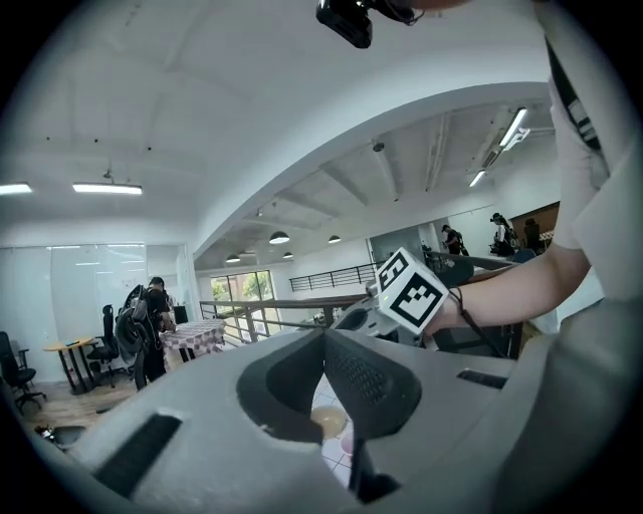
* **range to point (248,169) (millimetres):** 1590
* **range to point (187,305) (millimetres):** 2983
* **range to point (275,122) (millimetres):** 1339
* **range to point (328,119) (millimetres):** 991
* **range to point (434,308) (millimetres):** 151
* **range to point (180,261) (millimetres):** 2962
